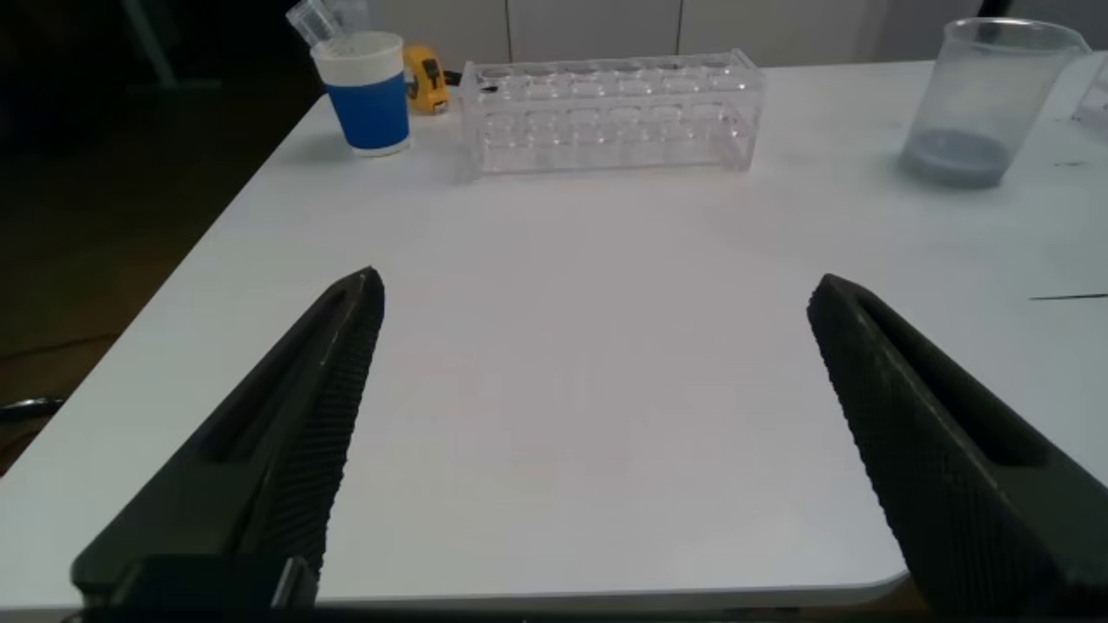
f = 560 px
Prompt: What's the camera's distance to the blue-banded paper cup near <359, 66>? Tell me briefly.
Response: Roughly 46.0 centimetres.

Prompt: the blue-banded paper cup near <359, 66> how wide
Tell me briefly.
Response: Something like 6.3 centimetres.

Prompt: How long is the blue-banded paper cup near <359, 66> please? Tell me briefly.
Response: Roughly 10.6 centimetres.

